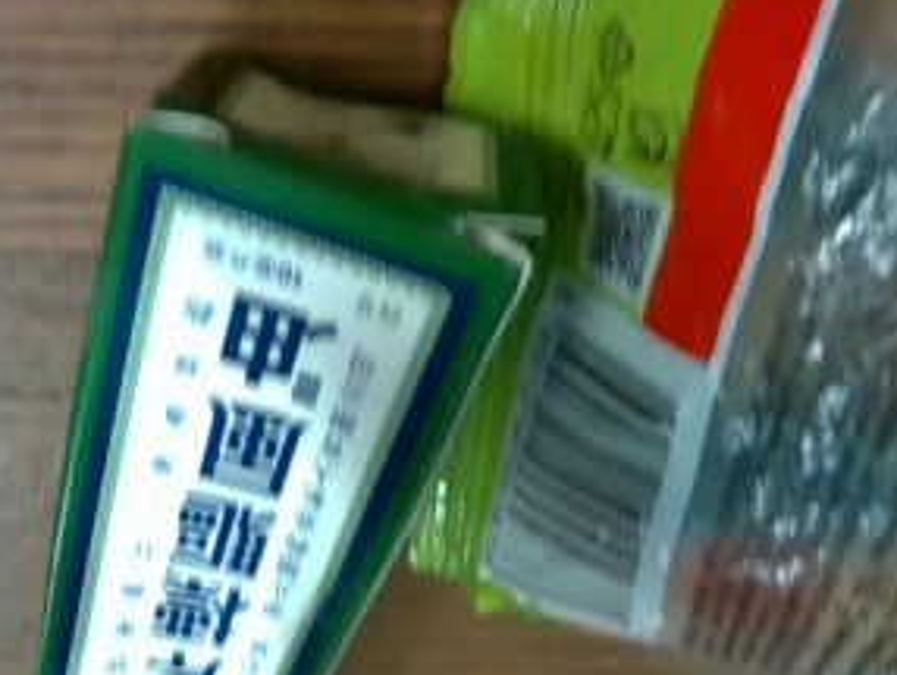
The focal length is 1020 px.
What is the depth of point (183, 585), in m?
0.101
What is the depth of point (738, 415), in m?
0.090
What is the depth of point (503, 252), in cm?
8.1
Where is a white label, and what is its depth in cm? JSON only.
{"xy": [283, 328], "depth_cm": 8.4}
